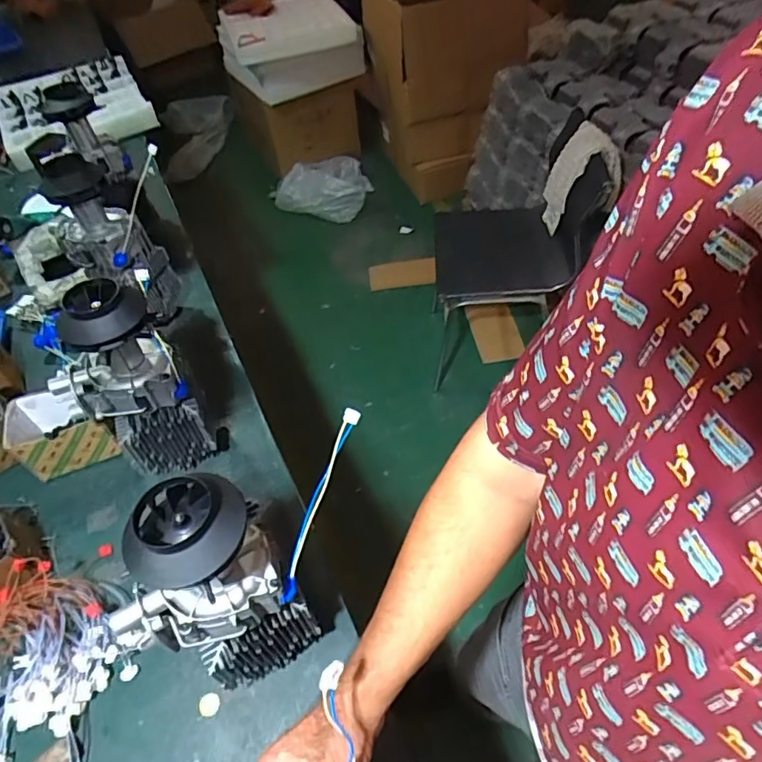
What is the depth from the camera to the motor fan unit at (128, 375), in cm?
75.1
